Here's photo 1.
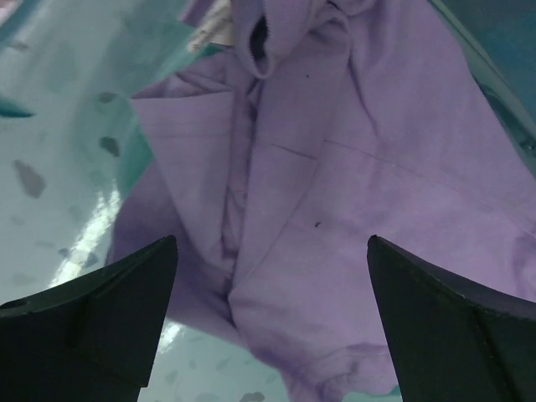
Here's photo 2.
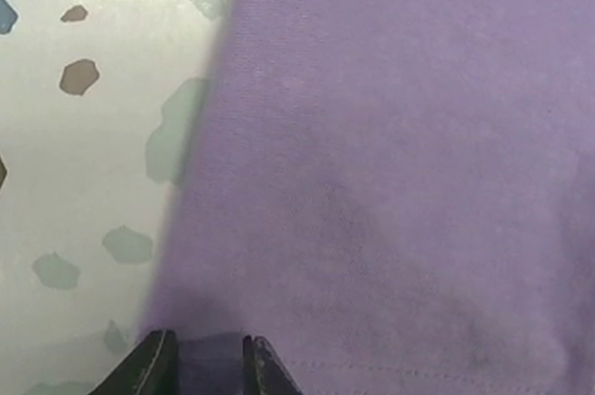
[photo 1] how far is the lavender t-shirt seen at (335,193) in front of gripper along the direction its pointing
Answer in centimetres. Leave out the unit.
4.4
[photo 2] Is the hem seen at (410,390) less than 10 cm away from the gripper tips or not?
yes
